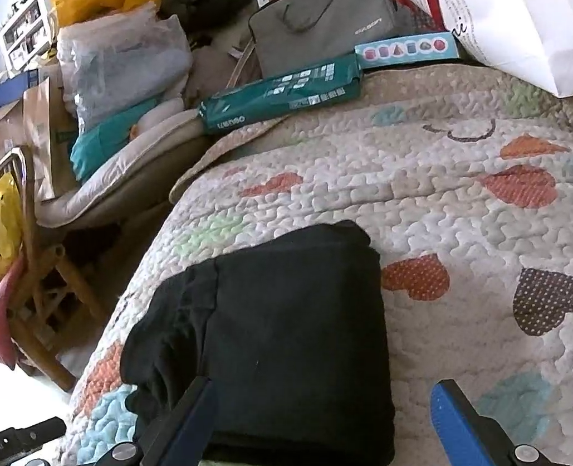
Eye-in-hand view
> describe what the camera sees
A black folded cloth item sits on a heart-patterned quilt, with boxes, bags and pillows piled behind it and some wooden furniture off to the left.
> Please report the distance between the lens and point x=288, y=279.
About 23.2 cm.
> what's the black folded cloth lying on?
It's lying on the quilt with the heart pattern.
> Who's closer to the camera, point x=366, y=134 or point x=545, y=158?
Point x=545, y=158.
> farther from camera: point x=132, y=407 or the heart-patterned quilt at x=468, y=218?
The heart-patterned quilt at x=468, y=218.
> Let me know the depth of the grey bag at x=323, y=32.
About 72.7 cm.
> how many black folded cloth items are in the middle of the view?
just one
